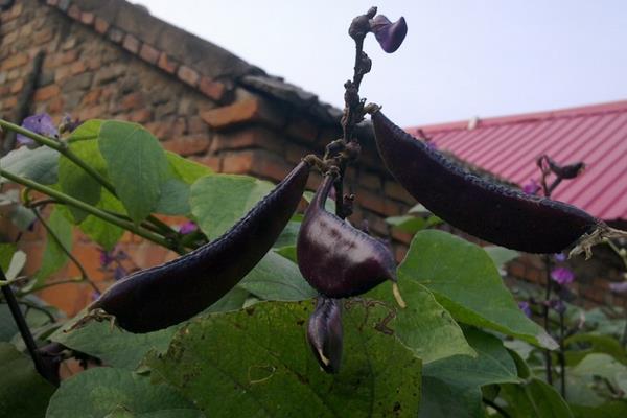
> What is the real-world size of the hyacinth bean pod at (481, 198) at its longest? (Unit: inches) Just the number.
3.2
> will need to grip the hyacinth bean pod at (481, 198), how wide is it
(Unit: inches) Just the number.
0.8
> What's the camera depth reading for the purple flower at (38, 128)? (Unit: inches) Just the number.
25.3
